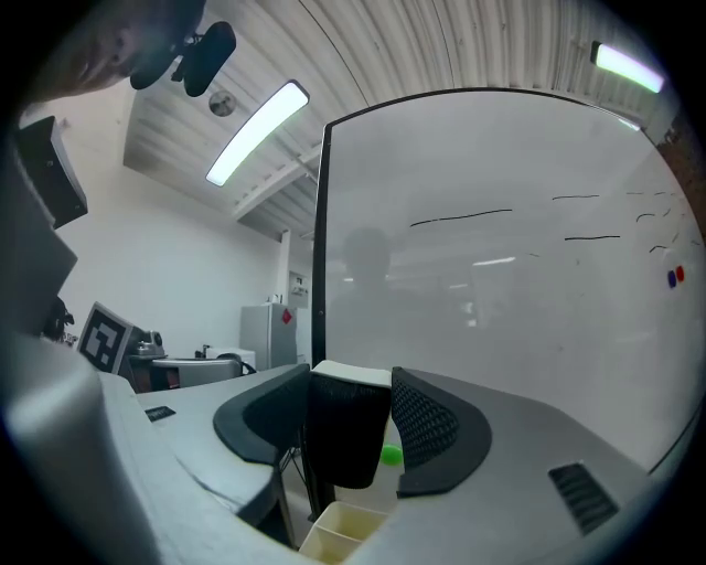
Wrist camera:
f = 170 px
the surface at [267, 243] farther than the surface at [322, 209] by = 237.3 cm
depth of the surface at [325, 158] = 28.7 cm
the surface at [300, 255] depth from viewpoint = 297.2 cm
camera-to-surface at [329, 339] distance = 19.2 cm
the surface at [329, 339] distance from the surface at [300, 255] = 298.8 cm
